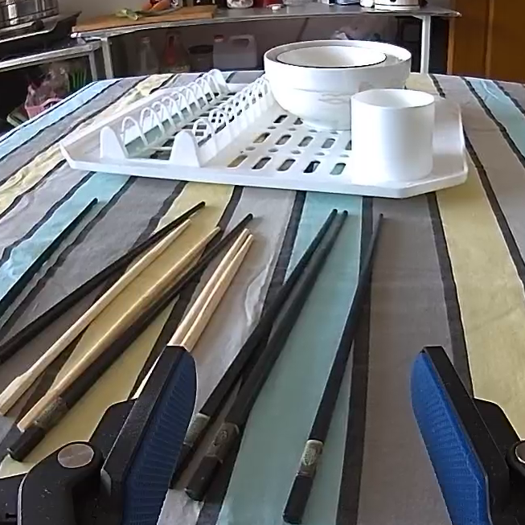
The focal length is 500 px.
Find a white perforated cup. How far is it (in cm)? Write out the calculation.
Location: (390, 120)
Endpoints: (352, 135), (432, 135)
Size in the image = 432 − 352 = 80 px
Real size ≈ 6.3 cm
Depth = focal length × real size ÷ size in the image = 500 × 6.3 ÷ 80 = 39.4 cm
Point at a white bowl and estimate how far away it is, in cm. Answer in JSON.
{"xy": [313, 77], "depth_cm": 44.7}
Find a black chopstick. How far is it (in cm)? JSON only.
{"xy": [296, 502], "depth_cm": 17.0}
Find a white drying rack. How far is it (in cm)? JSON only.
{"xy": [252, 138], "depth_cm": 48.9}
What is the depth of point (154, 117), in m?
0.507
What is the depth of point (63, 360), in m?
0.239
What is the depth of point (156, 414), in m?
0.089
